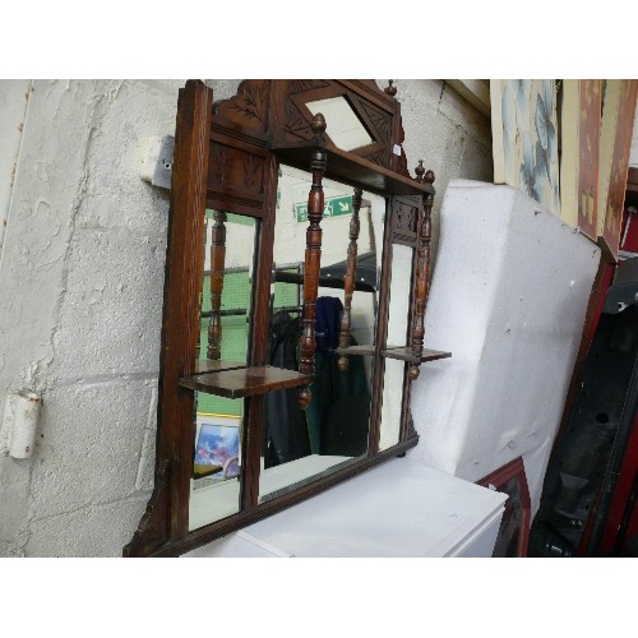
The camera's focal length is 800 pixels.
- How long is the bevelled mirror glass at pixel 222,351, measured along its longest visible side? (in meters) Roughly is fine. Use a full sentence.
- The estimate for the length of the bevelled mirror glass at pixel 222,351 is 0.7 meters.
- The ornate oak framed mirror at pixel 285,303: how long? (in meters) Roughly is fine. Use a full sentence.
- The physical length of the ornate oak framed mirror at pixel 285,303 comes to roughly 1.0 meters.
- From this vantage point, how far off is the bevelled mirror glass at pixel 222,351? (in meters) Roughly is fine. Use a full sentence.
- Along the camera's viewing axis, the bevelled mirror glass at pixel 222,351 is 1.7 meters out.
